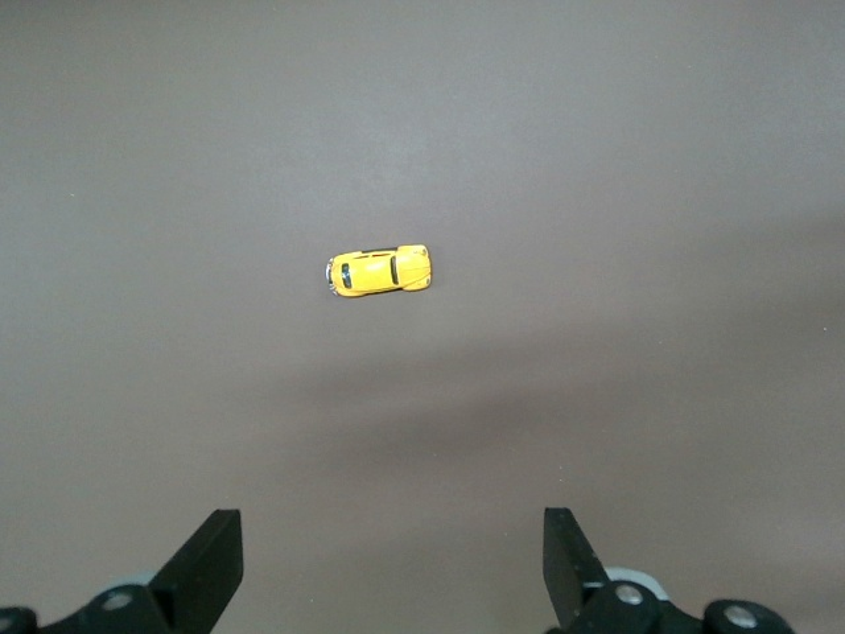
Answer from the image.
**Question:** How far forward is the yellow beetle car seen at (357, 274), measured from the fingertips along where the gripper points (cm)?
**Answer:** About 37.4 centimeters, forward only.

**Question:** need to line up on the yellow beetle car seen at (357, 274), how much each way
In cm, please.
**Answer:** That's 6.2 centimeters to the left and 8.0 centimeters up.

